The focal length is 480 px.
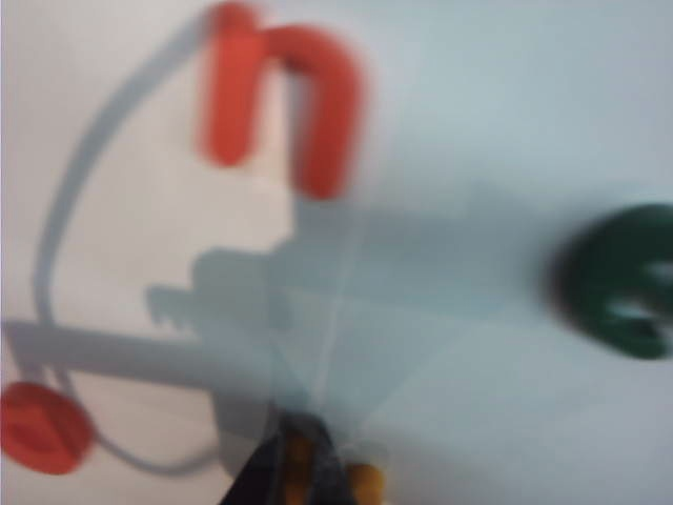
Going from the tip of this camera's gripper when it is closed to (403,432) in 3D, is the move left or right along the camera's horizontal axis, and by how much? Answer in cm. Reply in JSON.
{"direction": "right", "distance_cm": 2.1}

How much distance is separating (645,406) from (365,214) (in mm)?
60

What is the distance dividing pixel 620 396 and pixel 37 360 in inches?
4.60

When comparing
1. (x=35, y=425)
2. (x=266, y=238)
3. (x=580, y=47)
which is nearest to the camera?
(x=580, y=47)

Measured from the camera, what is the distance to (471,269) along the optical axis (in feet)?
0.255

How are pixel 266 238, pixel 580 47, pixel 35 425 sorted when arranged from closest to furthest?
pixel 580 47, pixel 266 238, pixel 35 425

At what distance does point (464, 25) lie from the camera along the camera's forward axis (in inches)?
2.45

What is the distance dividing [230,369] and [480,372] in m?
0.048

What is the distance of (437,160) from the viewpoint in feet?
0.232

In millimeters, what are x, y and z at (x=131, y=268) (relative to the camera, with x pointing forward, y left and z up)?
(89, 39, -3)

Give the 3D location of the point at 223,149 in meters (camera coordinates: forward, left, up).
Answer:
(0.071, 0.018, 0.015)

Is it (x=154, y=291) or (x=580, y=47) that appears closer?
(x=580, y=47)

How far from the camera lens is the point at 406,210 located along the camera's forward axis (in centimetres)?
7.5

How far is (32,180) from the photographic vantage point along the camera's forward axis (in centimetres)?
8.4

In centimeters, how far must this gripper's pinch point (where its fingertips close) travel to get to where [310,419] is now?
0.5

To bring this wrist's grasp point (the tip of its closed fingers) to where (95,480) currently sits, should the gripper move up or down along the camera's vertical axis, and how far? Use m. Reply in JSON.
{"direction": "down", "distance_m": 0.021}

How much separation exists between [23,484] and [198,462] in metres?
0.057

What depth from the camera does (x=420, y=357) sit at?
8.7 centimetres

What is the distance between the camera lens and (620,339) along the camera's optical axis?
0.073 m

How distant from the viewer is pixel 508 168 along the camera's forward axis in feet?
0.228

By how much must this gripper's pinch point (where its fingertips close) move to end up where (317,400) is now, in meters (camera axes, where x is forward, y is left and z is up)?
(0.001, -0.004, 0.007)

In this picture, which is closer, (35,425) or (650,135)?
(650,135)

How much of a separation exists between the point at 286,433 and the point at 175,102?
6.7 centimetres

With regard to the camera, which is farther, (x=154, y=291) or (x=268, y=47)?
(x=154, y=291)

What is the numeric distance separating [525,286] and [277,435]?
0.174ft

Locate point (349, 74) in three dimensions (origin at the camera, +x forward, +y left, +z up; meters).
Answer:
(0.064, -0.001, 0.024)

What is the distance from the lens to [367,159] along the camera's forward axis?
2.84 inches
